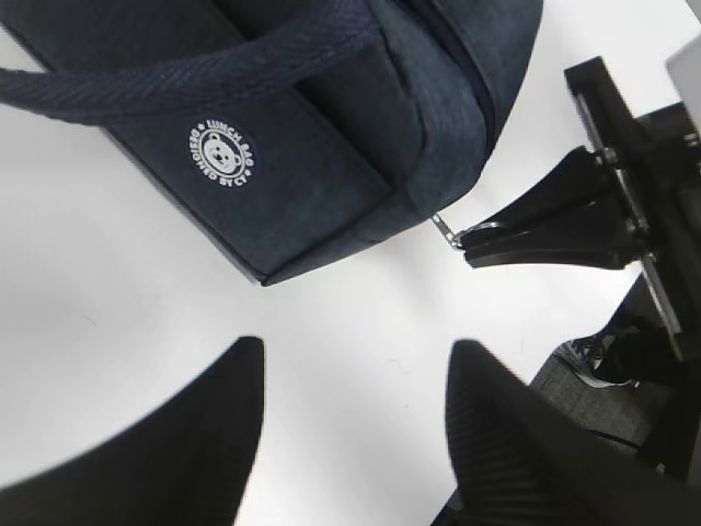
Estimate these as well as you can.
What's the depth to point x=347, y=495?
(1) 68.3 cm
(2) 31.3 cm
2
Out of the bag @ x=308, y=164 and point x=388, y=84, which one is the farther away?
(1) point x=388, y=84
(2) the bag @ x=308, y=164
2
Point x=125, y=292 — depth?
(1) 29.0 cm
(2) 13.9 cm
1
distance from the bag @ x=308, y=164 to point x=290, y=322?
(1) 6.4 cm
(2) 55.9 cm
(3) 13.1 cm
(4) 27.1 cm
3
